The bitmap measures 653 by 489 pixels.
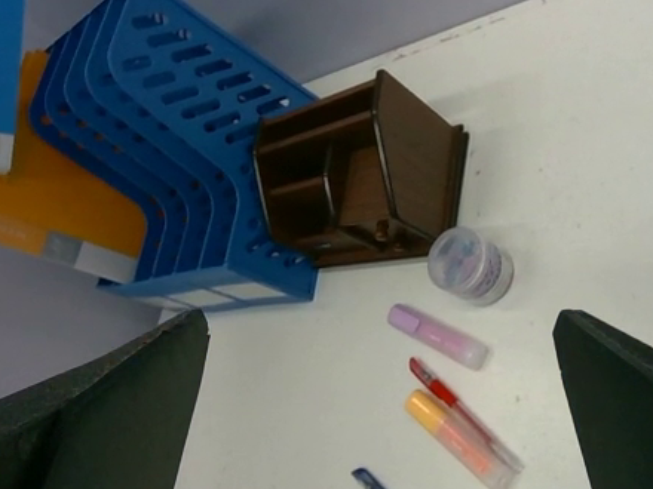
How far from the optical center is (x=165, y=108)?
1.957 feet

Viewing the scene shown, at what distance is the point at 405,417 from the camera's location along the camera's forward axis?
1.789ft

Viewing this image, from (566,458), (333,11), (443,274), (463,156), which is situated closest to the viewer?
(566,458)

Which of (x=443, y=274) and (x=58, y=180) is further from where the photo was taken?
(x=58, y=180)

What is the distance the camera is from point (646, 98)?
475 mm

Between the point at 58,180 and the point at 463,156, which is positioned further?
the point at 58,180

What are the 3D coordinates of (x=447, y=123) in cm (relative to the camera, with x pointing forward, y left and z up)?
(59.4, -12.6, 12.6)

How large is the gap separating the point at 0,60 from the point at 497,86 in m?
0.508

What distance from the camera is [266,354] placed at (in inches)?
28.61

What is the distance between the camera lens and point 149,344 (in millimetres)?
122

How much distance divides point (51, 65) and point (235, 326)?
38.7 cm

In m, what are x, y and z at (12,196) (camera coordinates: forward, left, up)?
(0.695, 0.354, 0.055)

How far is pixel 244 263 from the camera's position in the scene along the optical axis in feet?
2.091

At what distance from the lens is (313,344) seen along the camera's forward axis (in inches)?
26.46

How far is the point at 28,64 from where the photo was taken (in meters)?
0.731

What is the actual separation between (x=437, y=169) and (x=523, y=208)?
0.308 ft

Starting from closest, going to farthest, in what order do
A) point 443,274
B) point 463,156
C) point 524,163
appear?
point 443,274 < point 524,163 < point 463,156

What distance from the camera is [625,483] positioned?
10.4 centimetres

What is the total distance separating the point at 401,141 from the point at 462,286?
0.146 m

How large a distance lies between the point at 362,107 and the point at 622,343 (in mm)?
478

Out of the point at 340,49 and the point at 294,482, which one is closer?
the point at 294,482

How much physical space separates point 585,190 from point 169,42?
43.4cm

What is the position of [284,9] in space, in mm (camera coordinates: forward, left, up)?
(735, 52, 296)
